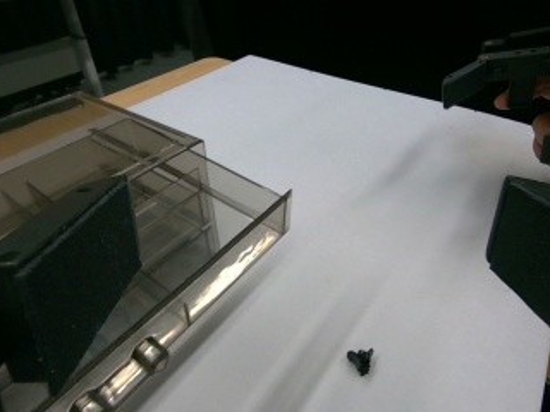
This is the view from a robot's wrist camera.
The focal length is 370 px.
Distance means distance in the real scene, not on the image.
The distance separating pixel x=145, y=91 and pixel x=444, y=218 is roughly 47.5 cm.
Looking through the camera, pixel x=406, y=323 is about 24.8 cm away.
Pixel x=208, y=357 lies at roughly 23.3 cm from the camera.
